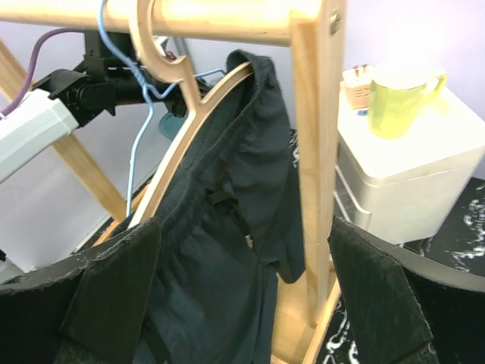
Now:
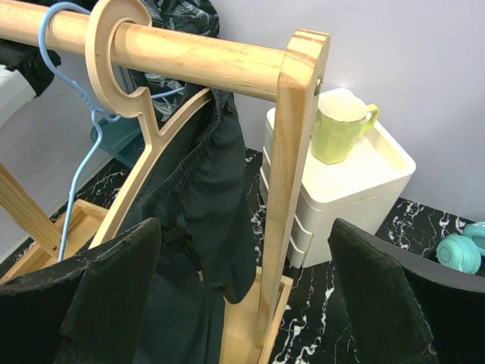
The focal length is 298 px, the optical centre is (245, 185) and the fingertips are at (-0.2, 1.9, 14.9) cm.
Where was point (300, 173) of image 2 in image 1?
[329, 124]
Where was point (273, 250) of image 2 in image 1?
[311, 209]
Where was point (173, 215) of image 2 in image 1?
[220, 182]
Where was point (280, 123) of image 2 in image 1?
[298, 65]
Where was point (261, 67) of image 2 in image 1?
[275, 12]
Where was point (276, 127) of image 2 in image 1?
[294, 69]
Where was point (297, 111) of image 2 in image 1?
[310, 49]
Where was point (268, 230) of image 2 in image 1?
[303, 188]
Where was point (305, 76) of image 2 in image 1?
[315, 9]
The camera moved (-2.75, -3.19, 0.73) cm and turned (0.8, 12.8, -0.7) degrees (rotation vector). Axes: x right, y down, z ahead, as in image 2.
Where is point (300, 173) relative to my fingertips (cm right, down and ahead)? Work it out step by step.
Same point in image 1: (329, 124)
Lens distortion: small
Without the rotation = (329, 124) rotated by (-0.8, -12.8, 0.7) degrees = (261, 131)
Parallax in y = 131 - 173 = -42 px
Pixels from centre = 131 - 185 = -54 px
Depth = (focal length * move down - pixels from centre * move ahead) / parallax = (298 * (-3.19) - (-54) * 0.73) / (-42) = (-950.62 - (-39.42)) / (-42) = -911.2 / (-42) = 21.7 cm
Right of the camera = (x - centre x) * depth / focal length = (300 - 245) * 21.7 / 298 = 4.0 cm
Down from the camera = (y - centre y) * depth / focal length = (173 - 185) * 21.7 / 298 = -0.9 cm
Offset = (right, down, depth) - fingertips = (4.0, -0.9, 21.7) - (-0.2, 1.9, 14.9) = (4.2, -2.8, 6.8) cm
Is that point where the fingertips would close? no
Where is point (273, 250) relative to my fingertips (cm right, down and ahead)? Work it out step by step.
Same point in image 1: (311, 209)
Lens distortion: small
Without the rotation = (311, 209) rotated by (-0.8, -12.8, 0.7) degrees = (243, 213)
Parallax in y = 213 - 250 = -37 px
Pixels from centre = 213 - 185 = 28 px
Depth = (focal length * move down - pixels from centre * move ahead) / parallax = (298 * (-3.19) - 28 * 0.73) / (-37) = (-950.62 - 20.44) / (-37) = -971.06 / (-37) = 26.2 cm
Right of the camera = (x - centre x) * depth / focal length = (273 - 245) * 26.2 / 298 = 2.5 cm
Down from the camera = (y - centre y) * depth / focal length = (250 - 185) * 26.2 / 298 = 5.7 cm
Offset = (right, down, depth) - fingertips = (2.5, 5.7, 26.2) - (-0.2, 1.9, 14.9) = (2.7, 3.8, 11.3) cm
Is that point where the fingertips would close? no
